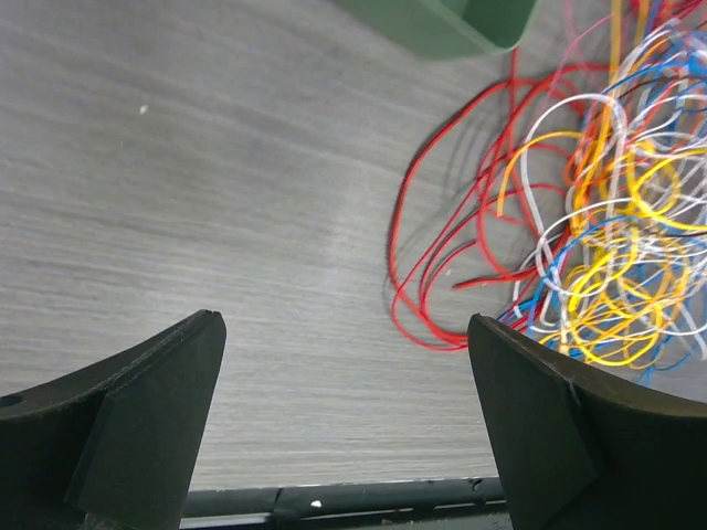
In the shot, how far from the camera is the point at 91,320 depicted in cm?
21.6

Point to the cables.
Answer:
(442, 255)

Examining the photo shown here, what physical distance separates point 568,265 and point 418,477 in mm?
208

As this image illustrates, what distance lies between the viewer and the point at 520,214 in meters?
0.305

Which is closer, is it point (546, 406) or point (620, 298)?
point (546, 406)

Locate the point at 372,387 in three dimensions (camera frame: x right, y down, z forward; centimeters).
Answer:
(1.3, 8.3, 30.1)

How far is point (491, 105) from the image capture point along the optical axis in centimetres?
26.7

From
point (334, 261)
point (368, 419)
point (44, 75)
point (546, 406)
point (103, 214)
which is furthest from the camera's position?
point (368, 419)

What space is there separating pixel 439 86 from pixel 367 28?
54 mm

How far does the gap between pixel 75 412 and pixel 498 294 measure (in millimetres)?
294

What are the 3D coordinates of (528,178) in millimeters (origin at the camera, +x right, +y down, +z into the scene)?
(120, -61, 298)

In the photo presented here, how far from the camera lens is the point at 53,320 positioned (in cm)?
21.0

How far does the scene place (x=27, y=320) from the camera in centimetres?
20.5

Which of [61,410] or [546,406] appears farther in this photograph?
[546,406]

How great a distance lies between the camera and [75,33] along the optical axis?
0.587 feet

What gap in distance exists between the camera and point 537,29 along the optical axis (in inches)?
10.36

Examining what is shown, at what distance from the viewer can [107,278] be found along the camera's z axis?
0.700 feet

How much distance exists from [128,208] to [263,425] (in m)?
0.155
